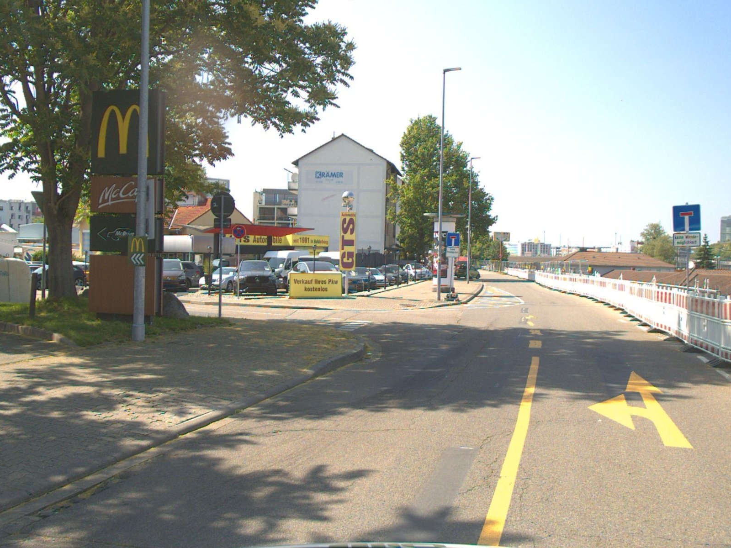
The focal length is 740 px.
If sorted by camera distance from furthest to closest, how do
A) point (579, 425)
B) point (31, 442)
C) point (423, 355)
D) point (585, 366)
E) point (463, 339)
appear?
point (463, 339), point (423, 355), point (585, 366), point (579, 425), point (31, 442)

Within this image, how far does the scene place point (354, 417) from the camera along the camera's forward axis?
7992 mm

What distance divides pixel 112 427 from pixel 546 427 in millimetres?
4248

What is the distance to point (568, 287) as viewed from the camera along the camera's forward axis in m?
46.4

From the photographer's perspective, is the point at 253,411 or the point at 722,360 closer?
the point at 253,411

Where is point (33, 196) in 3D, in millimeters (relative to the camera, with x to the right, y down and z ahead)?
(-10457, -2341, 22951)

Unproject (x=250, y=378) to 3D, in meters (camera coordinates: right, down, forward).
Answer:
(-1.57, 1.35, 9.99)

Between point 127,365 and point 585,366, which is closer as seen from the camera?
point 127,365

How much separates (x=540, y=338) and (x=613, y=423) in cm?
875

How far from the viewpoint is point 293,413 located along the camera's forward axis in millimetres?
8194

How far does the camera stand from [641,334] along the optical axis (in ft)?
57.3

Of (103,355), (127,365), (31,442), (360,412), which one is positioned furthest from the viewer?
(103,355)

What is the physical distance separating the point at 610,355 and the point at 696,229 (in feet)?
18.9

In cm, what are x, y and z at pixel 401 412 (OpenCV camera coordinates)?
(40, 148, 829)

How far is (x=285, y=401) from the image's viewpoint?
904cm

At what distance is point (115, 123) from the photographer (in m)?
14.2

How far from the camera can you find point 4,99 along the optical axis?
14085 mm

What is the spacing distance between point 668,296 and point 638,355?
14.8ft

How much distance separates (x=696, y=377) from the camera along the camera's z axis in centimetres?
1076

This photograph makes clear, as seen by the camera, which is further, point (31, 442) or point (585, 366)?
point (585, 366)

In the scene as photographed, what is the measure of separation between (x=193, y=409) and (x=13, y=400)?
1839mm

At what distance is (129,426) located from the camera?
704cm

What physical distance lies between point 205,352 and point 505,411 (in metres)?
5.48
